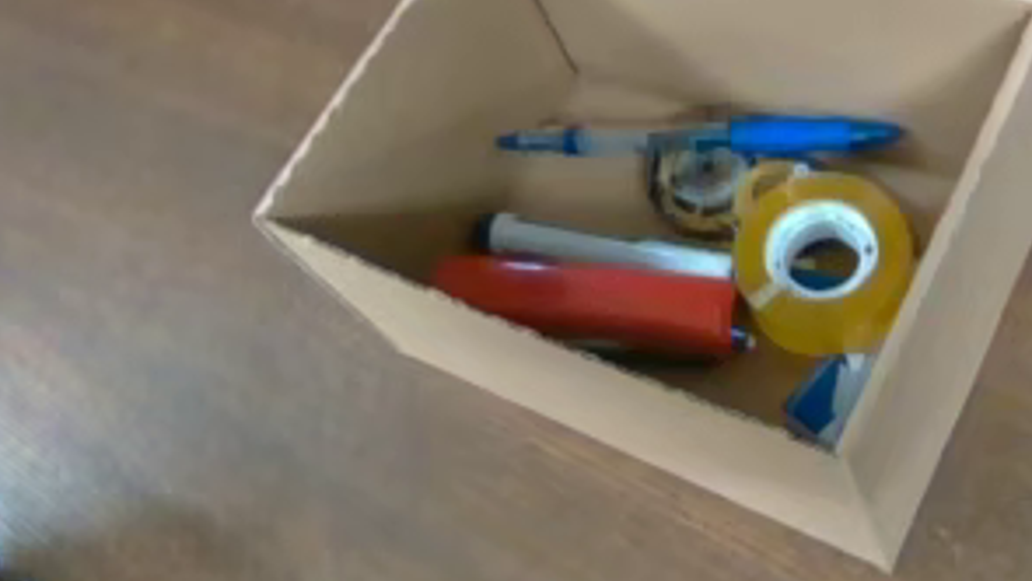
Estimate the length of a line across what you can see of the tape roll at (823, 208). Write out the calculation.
Actual size ~ 5.8 cm
Edges: (823, 173), (823, 355)
Size in pixels = 355 - 173 = 182 px
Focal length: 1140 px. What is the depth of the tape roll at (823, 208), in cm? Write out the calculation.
Distance = focal length * actual size / size in pixels = 1140 * 5.8 / 182 = 36.3 cm
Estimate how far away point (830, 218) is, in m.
0.356
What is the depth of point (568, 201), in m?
0.427
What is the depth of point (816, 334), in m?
0.340
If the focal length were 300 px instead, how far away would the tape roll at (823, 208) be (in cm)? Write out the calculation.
Distance = focal length * actual size / size in pixels = 300 * 5.8 / 182 = 9.6 cm
